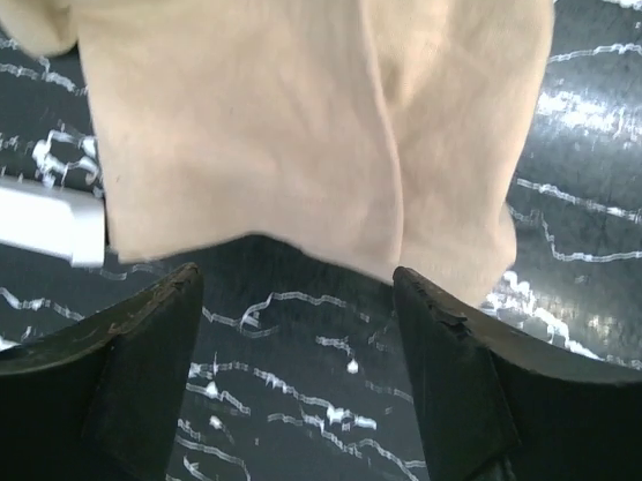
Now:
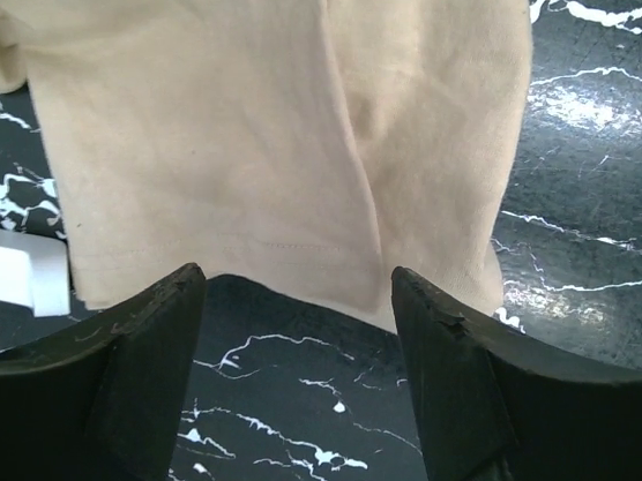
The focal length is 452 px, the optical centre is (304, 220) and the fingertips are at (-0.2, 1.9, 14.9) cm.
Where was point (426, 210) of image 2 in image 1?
[447, 169]
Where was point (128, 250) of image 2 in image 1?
[163, 204]
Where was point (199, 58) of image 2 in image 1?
[239, 23]
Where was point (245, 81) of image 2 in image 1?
[281, 46]
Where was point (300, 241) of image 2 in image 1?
[326, 198]
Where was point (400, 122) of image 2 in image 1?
[425, 88]
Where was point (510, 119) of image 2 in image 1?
[530, 84]
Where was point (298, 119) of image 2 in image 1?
[331, 81]
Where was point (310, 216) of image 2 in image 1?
[337, 174]
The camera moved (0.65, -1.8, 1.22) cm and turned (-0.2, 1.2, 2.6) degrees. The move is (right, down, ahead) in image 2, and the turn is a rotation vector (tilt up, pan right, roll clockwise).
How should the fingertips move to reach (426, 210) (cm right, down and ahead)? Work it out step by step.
Match in image 1: (447, 169)
Lens distortion: small
With the camera's turn undone = (447, 169) rotated by (0.2, -1.2, -2.6) degrees = (434, 162)
Shift in y = 162 − 210 = -48 px
Pixels from centre = 162 − 220 = -58 px
Depth = (focal length × move down − pixels from centre × move ahead) / shift = (452 × (-1.8) − (-58) × 1.22) / (-48) = (-813.6 − (-70.76)) / (-48) = -742.84 / (-48) = 15.5 cm
Right of the camera = (x − centre x) × depth / focal length = (426 − 304) × 15.5 / 452 = 4.2 cm
Down from the camera = (y − centre y) × depth / focal length = (210 − 220) × 15.5 / 452 = -0.3 cm
From the fingertips = (right, down, depth) − fingertips = (4.2, -0.3, 15.5) − (-0.2, 1.9, 14.9) = (4.4, -2.2, 0.6) cm
Between the fingers? no
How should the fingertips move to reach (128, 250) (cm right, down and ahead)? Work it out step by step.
Match in image 1: (163, 204)
Lens distortion: small
With the camera's turn undone = (163, 204) rotated by (0.2, -1.2, -2.6) degrees = (152, 209)
Shift in y = 209 − 250 = -41 px
Pixels from centre = 209 − 220 = -11 px
Depth = (focal length × move down − pixels from centre × move ahead) / shift = (452 × (-1.8) − (-11) × 1.22) / (-41) = (-813.6 − (-13.42)) / (-41) = -800.18 / (-41) = 19.5 cm
Right of the camera = (x − centre x) × depth / focal length = (128 − 304) × 19.5 / 452 = -7.6 cm
Down from the camera = (y − centre y) × depth / focal length = (250 − 220) × 19.5 / 452 = 1.3 cm
From the fingertips = (right, down, depth) − fingertips = (-7.6, 1.3, 19.5) − (-0.2, 1.9, 14.9) = (-7.4, -0.6, 4.6) cm
Between the fingers? no
